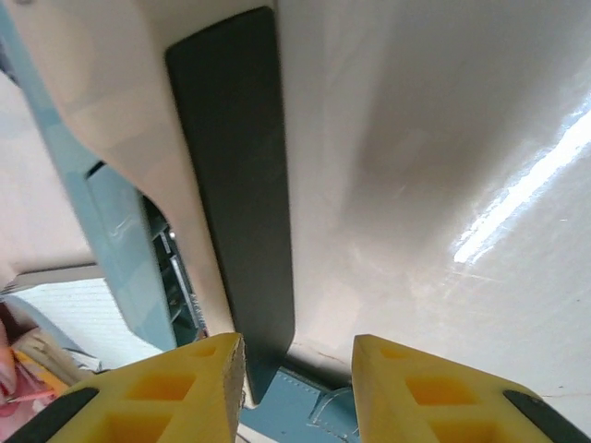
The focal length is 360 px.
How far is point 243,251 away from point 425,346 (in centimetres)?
8.5

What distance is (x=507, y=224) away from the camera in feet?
0.310

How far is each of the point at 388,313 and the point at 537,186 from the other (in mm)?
68

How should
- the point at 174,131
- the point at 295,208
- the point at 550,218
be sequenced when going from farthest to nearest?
the point at 295,208, the point at 550,218, the point at 174,131

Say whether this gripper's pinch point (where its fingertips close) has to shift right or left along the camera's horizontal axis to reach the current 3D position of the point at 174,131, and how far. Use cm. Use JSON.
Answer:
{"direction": "left", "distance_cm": 2.3}

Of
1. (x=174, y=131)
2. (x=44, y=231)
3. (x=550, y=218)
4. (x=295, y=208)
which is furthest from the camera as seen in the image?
(x=44, y=231)

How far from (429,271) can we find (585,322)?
4.5 centimetres

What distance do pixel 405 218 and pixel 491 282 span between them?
3.3 centimetres

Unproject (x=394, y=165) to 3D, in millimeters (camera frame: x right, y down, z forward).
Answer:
(27, -15, 96)

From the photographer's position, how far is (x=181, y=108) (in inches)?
2.48

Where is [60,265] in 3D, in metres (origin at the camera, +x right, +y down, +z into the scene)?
(-0.142, 0.027, 0.220)

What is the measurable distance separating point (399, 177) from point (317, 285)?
58 mm

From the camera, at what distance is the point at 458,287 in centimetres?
11.4

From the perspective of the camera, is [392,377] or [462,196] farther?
[462,196]

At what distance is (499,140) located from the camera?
82 mm

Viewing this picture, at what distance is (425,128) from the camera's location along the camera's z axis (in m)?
0.087

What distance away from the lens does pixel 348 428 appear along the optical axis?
0.174 m

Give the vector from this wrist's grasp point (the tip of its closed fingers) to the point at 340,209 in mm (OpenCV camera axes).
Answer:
(13, -38, 18)

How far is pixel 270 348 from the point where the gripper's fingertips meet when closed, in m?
0.047

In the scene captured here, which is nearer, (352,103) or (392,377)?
(392,377)

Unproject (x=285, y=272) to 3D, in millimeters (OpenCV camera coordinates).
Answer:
(-3, 18, 131)

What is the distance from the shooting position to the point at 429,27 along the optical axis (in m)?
0.074

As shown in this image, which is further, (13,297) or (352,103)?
(13,297)

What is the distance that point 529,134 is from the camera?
3.12 inches

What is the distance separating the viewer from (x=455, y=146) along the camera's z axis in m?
0.087

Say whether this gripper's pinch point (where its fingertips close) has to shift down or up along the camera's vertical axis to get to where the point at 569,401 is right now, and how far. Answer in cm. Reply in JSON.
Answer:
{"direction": "down", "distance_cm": 3.0}

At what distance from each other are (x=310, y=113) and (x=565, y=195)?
0.212 feet
